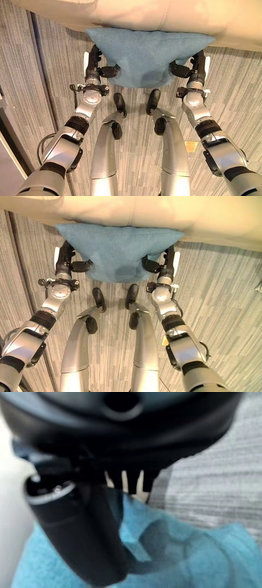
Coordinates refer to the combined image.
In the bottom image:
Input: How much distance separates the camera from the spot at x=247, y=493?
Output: About 27.2 centimetres.
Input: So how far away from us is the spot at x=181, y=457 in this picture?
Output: It's roughly 6.7 centimetres from the lens.
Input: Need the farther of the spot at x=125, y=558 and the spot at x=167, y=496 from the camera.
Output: That's the spot at x=167, y=496.
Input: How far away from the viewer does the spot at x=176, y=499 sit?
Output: Close to 36.6 centimetres.
